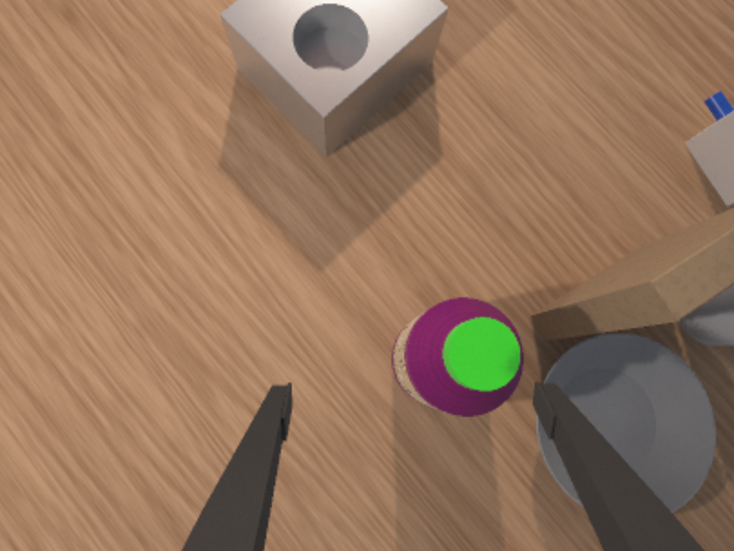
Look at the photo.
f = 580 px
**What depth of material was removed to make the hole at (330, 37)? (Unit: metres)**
0.023 metres

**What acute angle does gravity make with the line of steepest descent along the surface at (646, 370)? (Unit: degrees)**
38 deg

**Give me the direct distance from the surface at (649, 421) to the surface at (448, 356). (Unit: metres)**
0.187 metres

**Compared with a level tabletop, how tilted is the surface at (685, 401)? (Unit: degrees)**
54 deg

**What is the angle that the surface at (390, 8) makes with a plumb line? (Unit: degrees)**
90 deg

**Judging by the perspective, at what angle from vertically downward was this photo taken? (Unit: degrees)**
10 deg

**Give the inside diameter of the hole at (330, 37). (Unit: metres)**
0.043 metres

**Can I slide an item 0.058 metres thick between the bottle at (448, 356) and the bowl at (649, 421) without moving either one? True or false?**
false

